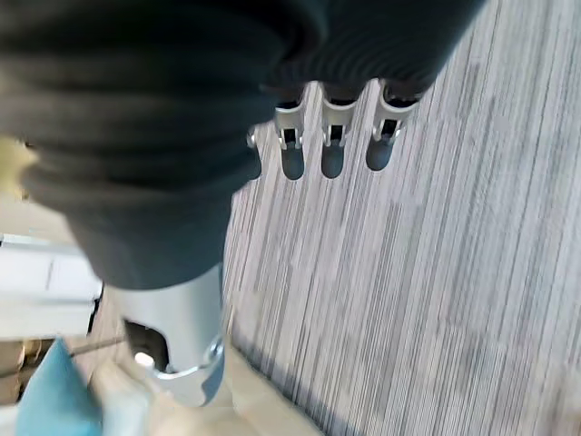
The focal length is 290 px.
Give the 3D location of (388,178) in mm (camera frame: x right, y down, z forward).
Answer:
(283, -140, 744)

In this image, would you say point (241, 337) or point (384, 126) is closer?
point (384, 126)

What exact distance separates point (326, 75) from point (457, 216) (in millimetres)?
657

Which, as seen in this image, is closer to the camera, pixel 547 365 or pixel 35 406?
pixel 547 365

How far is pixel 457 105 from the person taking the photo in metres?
0.640

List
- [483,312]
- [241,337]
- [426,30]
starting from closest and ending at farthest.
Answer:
[426,30], [483,312], [241,337]

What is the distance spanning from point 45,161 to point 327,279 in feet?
2.725

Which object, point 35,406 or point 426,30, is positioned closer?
point 426,30

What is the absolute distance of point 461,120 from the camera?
0.632 meters

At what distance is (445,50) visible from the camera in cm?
7.0

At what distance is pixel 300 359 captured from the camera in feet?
2.886

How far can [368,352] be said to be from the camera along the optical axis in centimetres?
72.6

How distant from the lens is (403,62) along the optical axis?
0.072 metres

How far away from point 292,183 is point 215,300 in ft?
3.148

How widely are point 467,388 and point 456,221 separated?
1.093 ft

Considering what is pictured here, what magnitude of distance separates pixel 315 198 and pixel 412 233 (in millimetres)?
330

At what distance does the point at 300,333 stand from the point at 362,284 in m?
0.270

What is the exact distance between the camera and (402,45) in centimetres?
6.6

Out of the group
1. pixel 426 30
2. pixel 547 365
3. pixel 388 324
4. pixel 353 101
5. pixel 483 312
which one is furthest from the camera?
pixel 388 324

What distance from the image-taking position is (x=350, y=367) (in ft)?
2.473

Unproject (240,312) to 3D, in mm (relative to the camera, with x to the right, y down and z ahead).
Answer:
(-151, 312, 1131)

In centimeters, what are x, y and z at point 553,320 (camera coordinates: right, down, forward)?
(46.6, 14.8, 48.8)

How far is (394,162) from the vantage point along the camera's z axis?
29.05 inches
